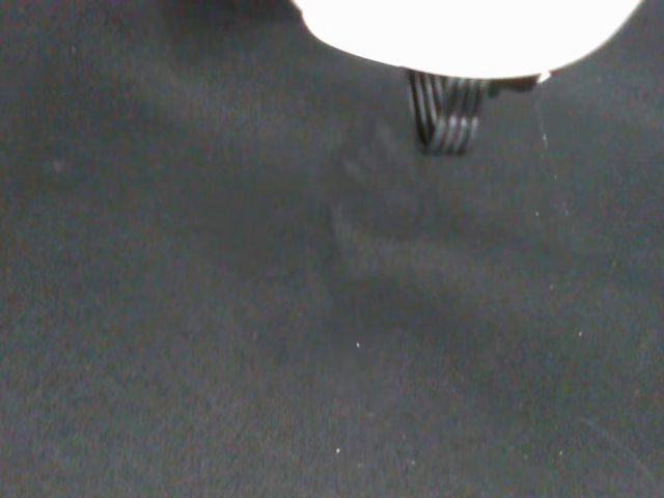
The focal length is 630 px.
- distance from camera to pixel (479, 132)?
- 9.9 in
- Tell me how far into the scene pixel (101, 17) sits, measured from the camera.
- 9.7 in
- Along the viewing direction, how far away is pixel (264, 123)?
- 9.8 in
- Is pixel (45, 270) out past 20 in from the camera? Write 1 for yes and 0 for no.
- 0
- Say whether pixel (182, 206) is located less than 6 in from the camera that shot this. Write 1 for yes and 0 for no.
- 0
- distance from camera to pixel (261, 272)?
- 9.6 in
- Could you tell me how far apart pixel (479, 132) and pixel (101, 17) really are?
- 6.0 in
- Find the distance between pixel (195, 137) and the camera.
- 9.7 in
